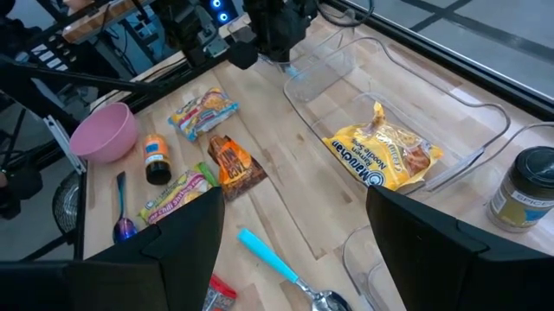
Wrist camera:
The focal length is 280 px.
Does the orange-brown snack packet at (241, 171) appear on the left or right relative to the tool tip? Answer in a sentence.
=> Relative to my fingers, the orange-brown snack packet at (241, 171) is on my left.
Find the depth of the yellow noodle packet at (383, 154). Answer in a sentence.
=> Judging by eye, the yellow noodle packet at (383, 154) is 14.6 in from the camera.
Along the direction of approach, how far does the orange-brown snack packet at (241, 171) lie ahead of the tips? Answer in a sentence.
=> Only counting the approach direction, the orange-brown snack packet at (241, 171) is forward of the fingertip plane by 13.9 in.
How far left or right should I steer the arm to line up with the yellow noodle packet at (383, 154)? Answer in a sentence.
=> The off-center distance of the yellow noodle packet at (383, 154) from the gripper centerline is 5.2 in to the right.
